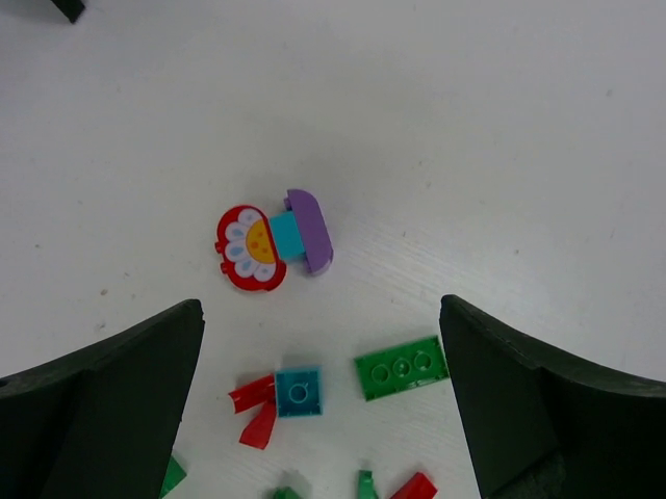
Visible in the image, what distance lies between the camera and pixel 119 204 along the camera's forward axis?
0.335 m

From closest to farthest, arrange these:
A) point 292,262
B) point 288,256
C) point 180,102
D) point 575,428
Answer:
point 575,428 < point 288,256 < point 292,262 < point 180,102

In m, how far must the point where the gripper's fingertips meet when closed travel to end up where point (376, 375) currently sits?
0.168

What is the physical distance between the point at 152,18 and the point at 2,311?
0.277 meters

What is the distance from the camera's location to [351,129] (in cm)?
33.5

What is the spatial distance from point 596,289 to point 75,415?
1.111ft

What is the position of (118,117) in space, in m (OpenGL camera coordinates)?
(-0.184, 0.114, -0.346)

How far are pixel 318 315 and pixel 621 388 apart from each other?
0.843ft

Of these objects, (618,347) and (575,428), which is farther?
(618,347)

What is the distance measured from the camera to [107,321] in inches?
12.66

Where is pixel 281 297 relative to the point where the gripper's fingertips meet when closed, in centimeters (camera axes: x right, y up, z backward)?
(-3.6, -1.6, -16.9)

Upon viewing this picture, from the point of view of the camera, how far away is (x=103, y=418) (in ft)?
0.281

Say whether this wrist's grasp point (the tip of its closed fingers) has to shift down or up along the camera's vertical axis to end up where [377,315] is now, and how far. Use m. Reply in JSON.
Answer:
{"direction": "down", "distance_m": 0.029}

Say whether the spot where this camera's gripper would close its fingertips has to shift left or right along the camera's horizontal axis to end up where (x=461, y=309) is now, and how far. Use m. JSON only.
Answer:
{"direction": "right", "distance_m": 0.044}

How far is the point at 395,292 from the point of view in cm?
31.5

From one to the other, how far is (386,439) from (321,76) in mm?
292

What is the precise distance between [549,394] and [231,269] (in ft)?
0.806

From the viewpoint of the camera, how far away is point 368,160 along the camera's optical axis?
331 millimetres

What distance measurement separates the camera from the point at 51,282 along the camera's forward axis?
32.8 centimetres

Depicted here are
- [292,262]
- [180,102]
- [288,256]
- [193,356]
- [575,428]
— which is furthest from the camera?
[180,102]

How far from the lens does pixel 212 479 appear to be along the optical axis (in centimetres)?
30.1

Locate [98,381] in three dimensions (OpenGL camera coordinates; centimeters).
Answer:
(-4.9, -2.7, -8.4)

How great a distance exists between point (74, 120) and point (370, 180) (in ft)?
0.848

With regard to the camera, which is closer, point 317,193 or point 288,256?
point 288,256

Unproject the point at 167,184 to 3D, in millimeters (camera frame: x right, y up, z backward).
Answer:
(-138, 56, -336)

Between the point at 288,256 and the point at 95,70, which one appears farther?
the point at 95,70

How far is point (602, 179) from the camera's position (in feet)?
1.051
